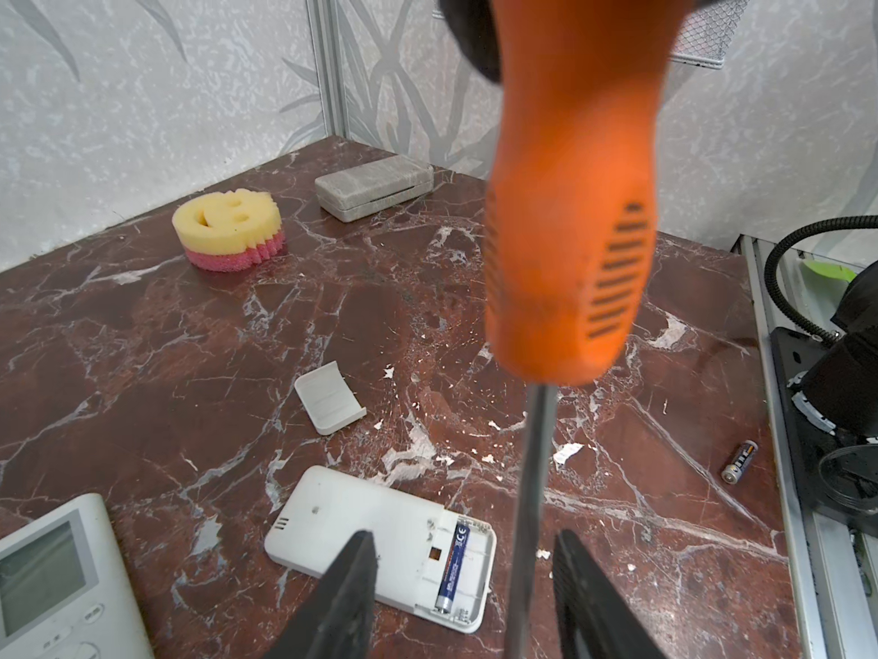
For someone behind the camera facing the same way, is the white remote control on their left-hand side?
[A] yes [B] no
[A]
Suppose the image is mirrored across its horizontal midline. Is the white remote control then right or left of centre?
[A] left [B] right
[A]
